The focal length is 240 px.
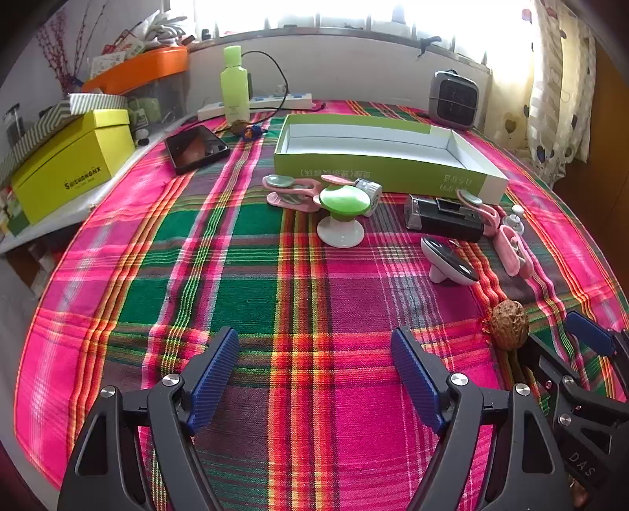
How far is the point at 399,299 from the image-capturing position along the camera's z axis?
0.14 meters

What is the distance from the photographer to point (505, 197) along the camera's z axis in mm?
224

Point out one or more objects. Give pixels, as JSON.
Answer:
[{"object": "window", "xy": [354, 12]}]

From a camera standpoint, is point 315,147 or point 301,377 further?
point 315,147

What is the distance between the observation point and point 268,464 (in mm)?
79

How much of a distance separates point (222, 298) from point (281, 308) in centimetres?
3.7

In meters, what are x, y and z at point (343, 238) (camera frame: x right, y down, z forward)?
(0.020, -0.019, 0.162)

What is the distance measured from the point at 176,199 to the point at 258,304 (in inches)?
6.25

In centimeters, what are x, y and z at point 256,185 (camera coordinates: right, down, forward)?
(-5.5, -7.7, 21.4)

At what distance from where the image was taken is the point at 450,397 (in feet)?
0.21

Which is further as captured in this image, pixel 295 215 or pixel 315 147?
pixel 315 147

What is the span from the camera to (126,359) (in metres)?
0.10

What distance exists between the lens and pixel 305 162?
18.3 cm

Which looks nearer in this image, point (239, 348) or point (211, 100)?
point (239, 348)

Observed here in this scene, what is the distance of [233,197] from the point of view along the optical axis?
204 mm

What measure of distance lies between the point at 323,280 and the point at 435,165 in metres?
0.14

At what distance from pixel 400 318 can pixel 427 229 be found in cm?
8.0

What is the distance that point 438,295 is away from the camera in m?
0.14
